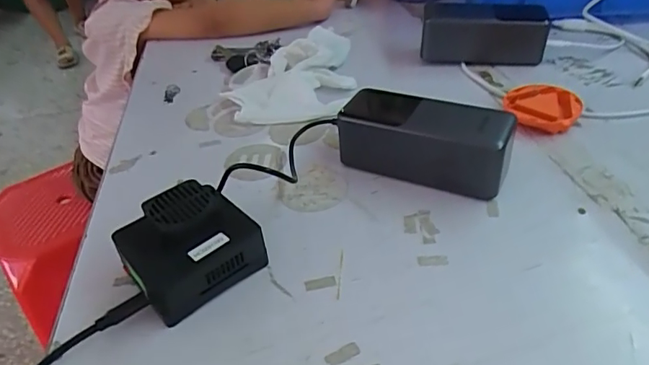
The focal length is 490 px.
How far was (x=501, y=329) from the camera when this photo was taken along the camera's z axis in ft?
0.919

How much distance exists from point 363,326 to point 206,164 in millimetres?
245

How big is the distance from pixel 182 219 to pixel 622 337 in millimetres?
262

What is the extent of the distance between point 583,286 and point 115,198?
1.183 ft

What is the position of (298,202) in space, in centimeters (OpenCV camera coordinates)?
(-2.1, 1.6, 38.8)

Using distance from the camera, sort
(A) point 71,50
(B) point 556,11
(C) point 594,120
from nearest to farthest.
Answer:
1. (C) point 594,120
2. (B) point 556,11
3. (A) point 71,50

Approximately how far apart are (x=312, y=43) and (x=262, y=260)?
0.317 meters

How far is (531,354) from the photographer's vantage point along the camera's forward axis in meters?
0.270

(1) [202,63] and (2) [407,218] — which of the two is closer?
(2) [407,218]

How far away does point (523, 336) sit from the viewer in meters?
0.277

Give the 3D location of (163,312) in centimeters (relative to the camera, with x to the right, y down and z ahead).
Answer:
(-9.6, 7.8, 29.5)

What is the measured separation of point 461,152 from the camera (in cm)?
36.6

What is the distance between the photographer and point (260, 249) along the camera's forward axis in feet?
1.063

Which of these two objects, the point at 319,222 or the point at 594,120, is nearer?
the point at 319,222

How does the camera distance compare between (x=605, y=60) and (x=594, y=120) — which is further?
(x=605, y=60)

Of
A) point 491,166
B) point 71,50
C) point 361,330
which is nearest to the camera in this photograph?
point 361,330

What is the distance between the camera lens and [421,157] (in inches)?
14.94

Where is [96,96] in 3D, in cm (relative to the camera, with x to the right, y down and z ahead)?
(-35.7, -13.5, 77.3)

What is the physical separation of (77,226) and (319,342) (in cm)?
70.9

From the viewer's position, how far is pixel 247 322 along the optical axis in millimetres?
302

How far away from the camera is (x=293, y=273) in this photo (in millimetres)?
329

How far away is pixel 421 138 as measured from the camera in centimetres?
37.0

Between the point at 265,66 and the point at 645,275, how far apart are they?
413 millimetres
